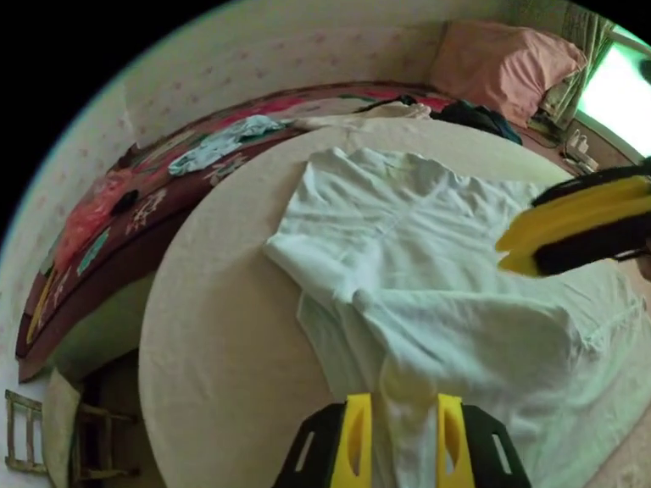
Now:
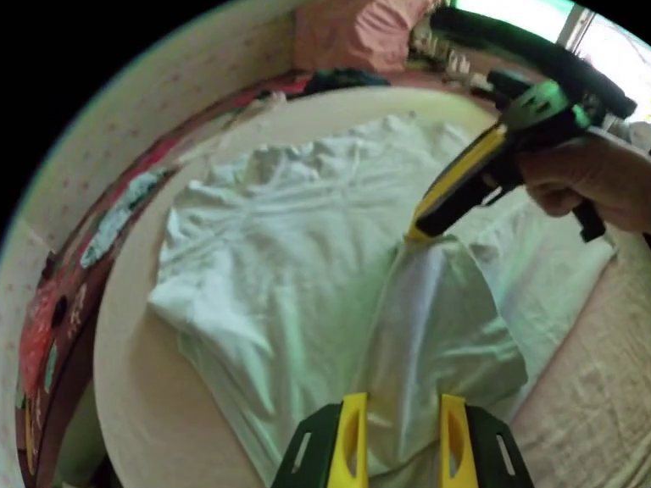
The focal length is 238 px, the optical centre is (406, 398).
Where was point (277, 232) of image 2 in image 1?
[434, 252]
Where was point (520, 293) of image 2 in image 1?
[605, 395]
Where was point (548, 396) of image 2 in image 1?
[599, 483]
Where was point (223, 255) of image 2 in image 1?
[373, 244]
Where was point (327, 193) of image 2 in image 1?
[480, 238]
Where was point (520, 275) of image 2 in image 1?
[607, 380]
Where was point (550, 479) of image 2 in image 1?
out of view
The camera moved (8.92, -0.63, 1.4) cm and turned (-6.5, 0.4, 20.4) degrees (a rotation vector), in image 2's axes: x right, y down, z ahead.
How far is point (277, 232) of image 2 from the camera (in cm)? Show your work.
In image 1: (434, 252)
Lens distortion: too large to triangulate
Depth ≈ 16.7 cm
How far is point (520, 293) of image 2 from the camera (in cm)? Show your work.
In image 1: (605, 395)
Lens distortion: too large to triangulate
Depth ≈ 17.7 cm
